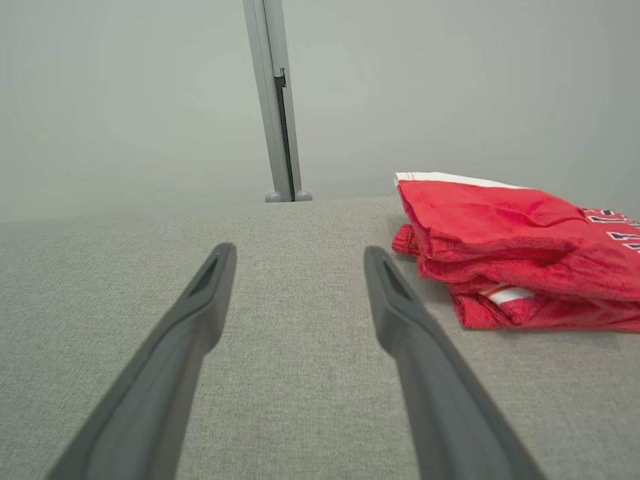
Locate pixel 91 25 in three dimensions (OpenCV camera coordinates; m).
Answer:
(-0.439, -0.415, 0.585)

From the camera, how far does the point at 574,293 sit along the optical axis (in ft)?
0.709

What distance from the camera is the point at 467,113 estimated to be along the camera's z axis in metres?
0.645

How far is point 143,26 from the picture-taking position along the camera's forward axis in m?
0.584

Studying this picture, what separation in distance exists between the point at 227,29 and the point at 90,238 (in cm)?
44.3

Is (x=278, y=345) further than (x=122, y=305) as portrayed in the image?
No

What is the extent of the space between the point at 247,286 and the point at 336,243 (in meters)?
0.107

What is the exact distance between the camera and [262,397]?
0.211 meters

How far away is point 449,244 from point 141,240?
34.7cm

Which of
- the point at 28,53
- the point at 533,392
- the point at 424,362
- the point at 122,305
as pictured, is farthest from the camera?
the point at 28,53

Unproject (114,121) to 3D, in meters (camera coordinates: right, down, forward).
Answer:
(-0.451, -0.260, 0.684)

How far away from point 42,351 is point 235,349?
0.163 m

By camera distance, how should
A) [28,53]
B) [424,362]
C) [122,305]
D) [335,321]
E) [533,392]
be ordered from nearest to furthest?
[424,362], [533,392], [335,321], [122,305], [28,53]

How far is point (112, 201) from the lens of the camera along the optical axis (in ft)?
2.594

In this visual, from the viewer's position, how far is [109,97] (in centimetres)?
65.7

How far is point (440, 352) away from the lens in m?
0.074

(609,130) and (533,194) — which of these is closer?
(533,194)

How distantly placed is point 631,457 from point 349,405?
0.154 m

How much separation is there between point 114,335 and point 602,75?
854 millimetres

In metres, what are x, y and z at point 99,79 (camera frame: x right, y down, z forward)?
(-0.456, -0.333, 0.640)

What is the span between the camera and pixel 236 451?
7.35 inches

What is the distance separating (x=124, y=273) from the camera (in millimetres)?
329

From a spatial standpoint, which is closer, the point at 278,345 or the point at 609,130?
the point at 278,345
